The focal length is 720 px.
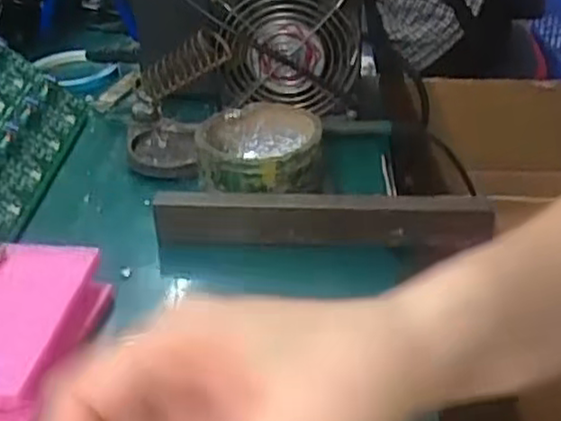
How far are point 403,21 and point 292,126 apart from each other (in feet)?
2.263

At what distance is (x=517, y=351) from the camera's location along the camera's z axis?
0.279m

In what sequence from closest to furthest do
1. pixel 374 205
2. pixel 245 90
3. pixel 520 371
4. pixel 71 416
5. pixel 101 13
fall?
1. pixel 71 416
2. pixel 520 371
3. pixel 374 205
4. pixel 245 90
5. pixel 101 13

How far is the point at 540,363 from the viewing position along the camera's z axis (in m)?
0.288

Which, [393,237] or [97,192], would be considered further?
[97,192]

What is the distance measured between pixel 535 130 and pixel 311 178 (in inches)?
32.43

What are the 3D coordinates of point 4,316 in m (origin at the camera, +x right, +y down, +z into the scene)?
(-0.144, 0.055, 0.377)

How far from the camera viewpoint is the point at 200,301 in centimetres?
23.5

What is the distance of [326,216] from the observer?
1.496 feet

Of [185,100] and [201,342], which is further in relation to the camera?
[185,100]

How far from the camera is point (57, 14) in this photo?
2.232 feet

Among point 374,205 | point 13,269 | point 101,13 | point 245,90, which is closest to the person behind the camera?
point 13,269

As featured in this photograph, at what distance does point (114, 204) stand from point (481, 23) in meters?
0.861

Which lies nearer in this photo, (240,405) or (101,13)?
(240,405)

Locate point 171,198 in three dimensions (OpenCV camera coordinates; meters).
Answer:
(-0.071, -0.008, 0.467)

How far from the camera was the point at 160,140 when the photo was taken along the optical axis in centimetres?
58.0

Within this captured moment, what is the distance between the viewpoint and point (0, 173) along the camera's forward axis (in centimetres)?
50.3

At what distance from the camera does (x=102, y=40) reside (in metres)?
0.704

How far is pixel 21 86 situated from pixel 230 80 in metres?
0.176

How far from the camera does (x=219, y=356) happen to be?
22.3 cm

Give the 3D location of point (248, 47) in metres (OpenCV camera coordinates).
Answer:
(-0.027, -0.134, 0.579)

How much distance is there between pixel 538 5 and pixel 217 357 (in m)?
1.246

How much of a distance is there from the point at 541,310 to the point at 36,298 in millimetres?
255
